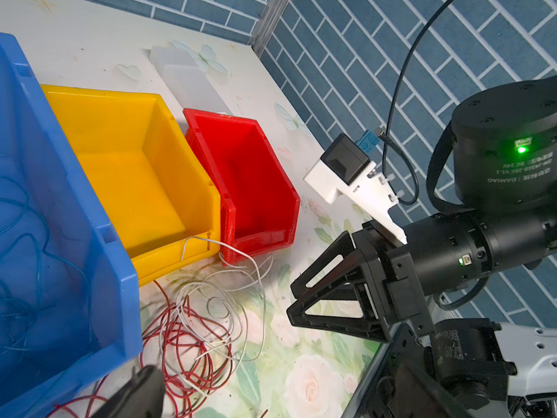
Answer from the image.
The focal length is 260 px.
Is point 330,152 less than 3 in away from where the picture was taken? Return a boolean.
false
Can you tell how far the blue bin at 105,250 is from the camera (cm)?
16.2 cm
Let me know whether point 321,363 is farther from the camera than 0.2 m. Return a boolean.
true
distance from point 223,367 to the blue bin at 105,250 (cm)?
17.3 cm
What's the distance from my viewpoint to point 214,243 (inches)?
11.6 in
